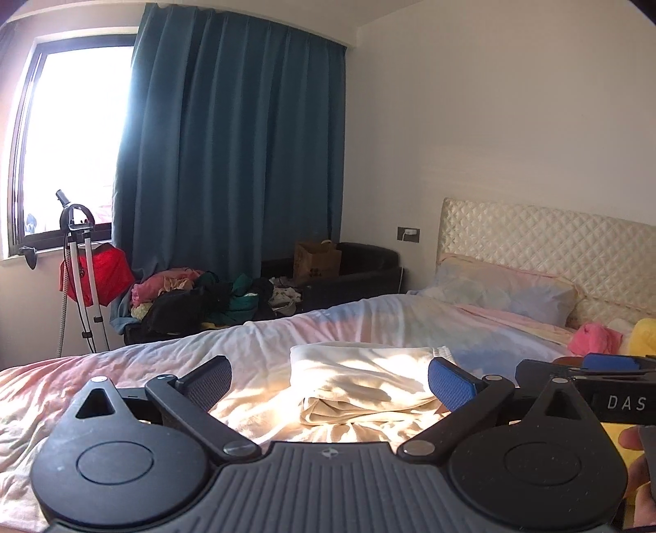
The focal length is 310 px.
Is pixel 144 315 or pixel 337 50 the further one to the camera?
pixel 337 50

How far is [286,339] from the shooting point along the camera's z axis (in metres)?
0.87

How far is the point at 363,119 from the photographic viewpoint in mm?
1992

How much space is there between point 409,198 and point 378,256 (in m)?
0.43

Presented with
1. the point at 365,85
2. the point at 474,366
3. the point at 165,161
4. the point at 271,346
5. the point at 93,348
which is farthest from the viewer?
the point at 365,85

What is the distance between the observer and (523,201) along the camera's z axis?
4.045 ft

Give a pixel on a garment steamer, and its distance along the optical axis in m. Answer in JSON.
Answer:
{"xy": [74, 264], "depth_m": 0.938}

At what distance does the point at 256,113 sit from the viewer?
1745 mm

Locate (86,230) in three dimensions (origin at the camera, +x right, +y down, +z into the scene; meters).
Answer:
(-1.133, -0.265, 1.068)

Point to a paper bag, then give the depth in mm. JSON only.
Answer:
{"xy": [318, 263], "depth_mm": 1933}

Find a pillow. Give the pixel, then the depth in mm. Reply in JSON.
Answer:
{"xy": [504, 294], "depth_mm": 1089}

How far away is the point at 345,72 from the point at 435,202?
1.40 metres

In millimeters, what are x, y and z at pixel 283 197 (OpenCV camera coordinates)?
(-327, -613, 2015)

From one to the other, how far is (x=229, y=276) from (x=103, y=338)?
90.0 cm

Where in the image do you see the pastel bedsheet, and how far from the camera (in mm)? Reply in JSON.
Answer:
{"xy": [254, 349], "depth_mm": 808}

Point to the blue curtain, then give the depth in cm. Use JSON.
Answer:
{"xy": [230, 155], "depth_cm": 171.9}

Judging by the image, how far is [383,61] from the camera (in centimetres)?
174.5

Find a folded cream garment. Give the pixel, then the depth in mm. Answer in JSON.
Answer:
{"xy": [361, 381], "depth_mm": 566}

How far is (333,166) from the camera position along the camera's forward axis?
86.26 inches

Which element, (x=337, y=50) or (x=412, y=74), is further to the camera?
(x=337, y=50)

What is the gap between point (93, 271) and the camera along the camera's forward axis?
113.9 centimetres

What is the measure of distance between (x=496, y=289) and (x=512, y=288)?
0.242ft

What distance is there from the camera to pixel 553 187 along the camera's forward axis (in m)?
1.10
